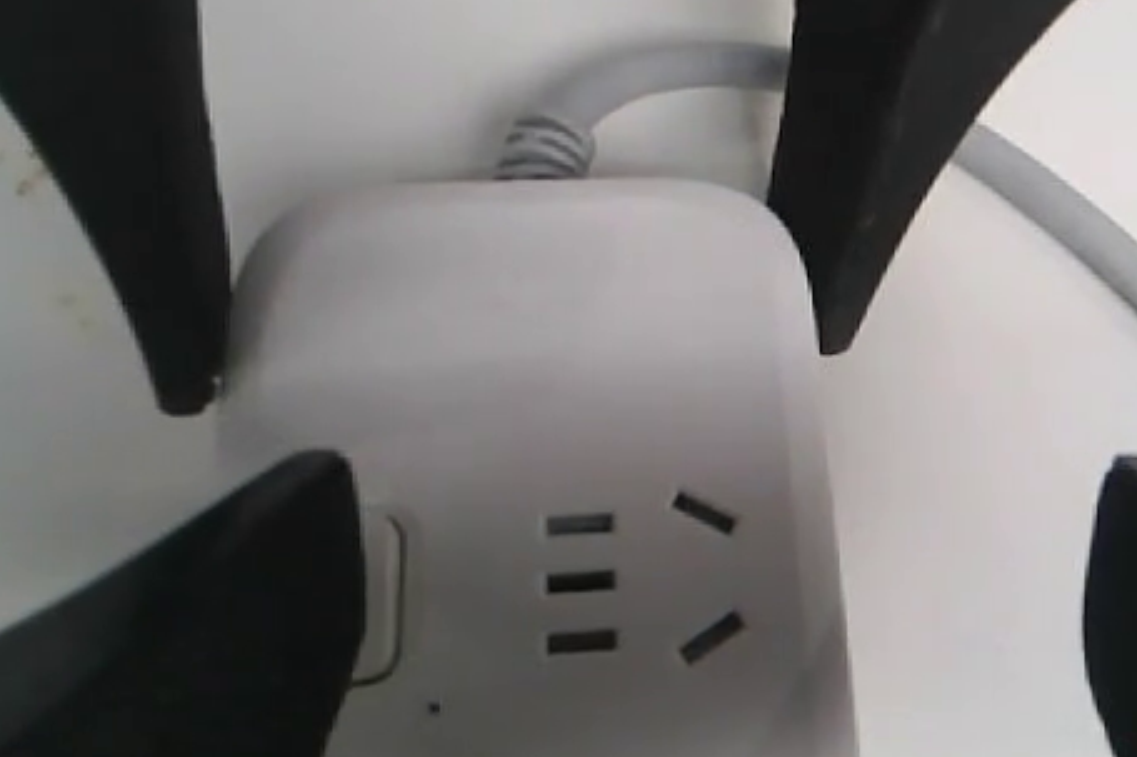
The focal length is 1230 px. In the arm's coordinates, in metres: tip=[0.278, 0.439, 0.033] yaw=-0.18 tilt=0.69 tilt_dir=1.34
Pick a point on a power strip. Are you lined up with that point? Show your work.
Power strip: pixel (558, 376)
Where the gripper would land if lowered vertically: (712, 621)
Offset right in the picture ≈ -0.019 m
Offset up in the picture ≈ 0.027 m
Picture right, in the arm's axes = (cos(yaw), sin(yaw)) = (cos(-0.18), sin(-0.18)) = (0.984, -0.179)
Picture up, in the arm's axes = (-sin(yaw), cos(yaw)) = (0.179, 0.984)
Move = offset right · picture right + offset up · picture up = -0.019 · (0.984, -0.179) + 0.027 · (0.179, 0.984) = (-0.014, 0.030) m
New position = tip + move = (0.278, 0.439) + (-0.014, 0.030) = (0.264, 0.469) m
Distance to move = √((-0.014)² + 0.030²) = 0.033 m
Lined up (within 0.02 m)? 0.033 ≥ 0.02, so no
